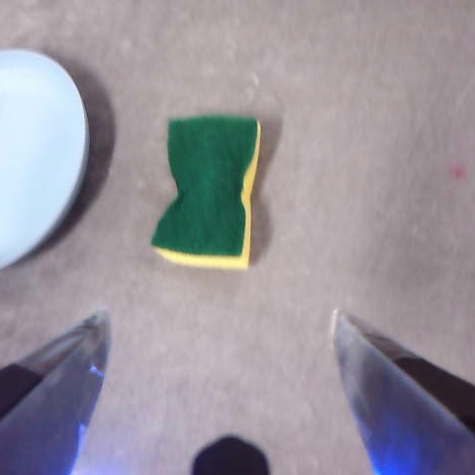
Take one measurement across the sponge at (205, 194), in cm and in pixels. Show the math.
Real span ≈ 10.6 cm
Edges: (199, 266), (213, 115)
Span in the image = sqrt((213 - 199)^2 + (266 - 115)^2) = 152 px
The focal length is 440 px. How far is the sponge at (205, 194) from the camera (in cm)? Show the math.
Depth = focal length * real span / span in the image = 440 * 10.6 / 152 = 30.7 cm
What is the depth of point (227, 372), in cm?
30.6
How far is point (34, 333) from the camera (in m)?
0.361
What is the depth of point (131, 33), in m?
0.399
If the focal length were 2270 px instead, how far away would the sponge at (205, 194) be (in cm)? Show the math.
Depth = focal length * real span / span in the image = 2270 * 10.6 / 152 = 158.3 cm
